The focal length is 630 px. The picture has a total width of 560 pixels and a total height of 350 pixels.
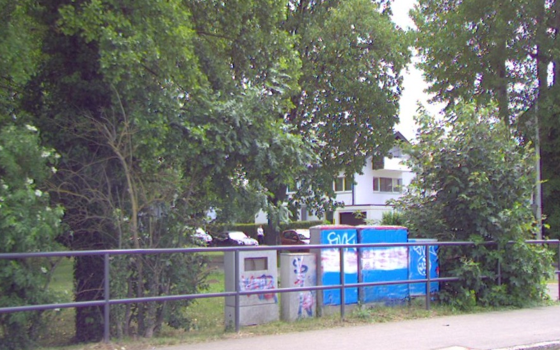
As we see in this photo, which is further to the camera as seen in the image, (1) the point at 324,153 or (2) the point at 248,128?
(1) the point at 324,153

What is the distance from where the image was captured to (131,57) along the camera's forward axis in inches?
316

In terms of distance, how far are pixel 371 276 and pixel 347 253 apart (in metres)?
0.55

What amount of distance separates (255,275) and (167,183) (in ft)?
6.20

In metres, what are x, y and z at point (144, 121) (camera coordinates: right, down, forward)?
(-1.82, -0.68, 8.38)

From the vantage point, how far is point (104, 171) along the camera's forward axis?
33.8 feet

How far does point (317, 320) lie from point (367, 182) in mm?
46317

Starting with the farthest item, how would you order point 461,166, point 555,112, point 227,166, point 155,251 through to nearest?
point 555,112
point 461,166
point 227,166
point 155,251

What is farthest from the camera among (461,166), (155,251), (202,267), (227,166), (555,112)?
(555,112)

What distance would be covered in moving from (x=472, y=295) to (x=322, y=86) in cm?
2161

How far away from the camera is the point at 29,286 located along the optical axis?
7514 mm

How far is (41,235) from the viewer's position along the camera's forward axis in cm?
784

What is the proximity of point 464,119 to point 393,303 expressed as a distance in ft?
13.2

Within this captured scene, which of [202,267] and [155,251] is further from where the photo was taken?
[202,267]

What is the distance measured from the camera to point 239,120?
30.2 feet

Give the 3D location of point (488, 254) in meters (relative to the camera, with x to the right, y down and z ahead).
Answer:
(3.84, 1.43, 12.02)

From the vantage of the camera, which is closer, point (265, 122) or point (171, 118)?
point (171, 118)

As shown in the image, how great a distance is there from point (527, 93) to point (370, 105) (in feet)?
23.3

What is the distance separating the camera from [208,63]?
971 centimetres

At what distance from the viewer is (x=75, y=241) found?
8.64 meters

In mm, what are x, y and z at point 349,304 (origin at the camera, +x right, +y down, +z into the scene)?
(1133, 2046, 10374)

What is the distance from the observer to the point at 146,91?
8.70 meters

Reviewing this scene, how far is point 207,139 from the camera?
8780 millimetres
